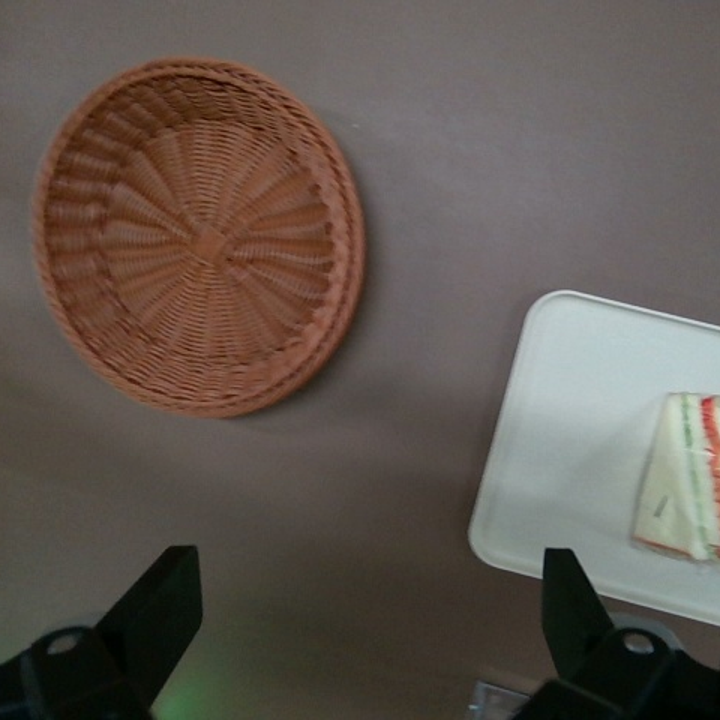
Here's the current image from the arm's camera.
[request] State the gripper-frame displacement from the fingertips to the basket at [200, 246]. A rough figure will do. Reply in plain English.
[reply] It's 7 in to the left, 4 in up and 15 in forward.
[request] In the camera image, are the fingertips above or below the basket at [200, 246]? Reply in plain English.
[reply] The fingertips appear below the basket at [200, 246] in the camera image.
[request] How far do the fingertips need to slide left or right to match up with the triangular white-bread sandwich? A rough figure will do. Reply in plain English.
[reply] 9 in to the right, approximately.
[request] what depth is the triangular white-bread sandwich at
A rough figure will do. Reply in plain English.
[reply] Roughly 18 in.
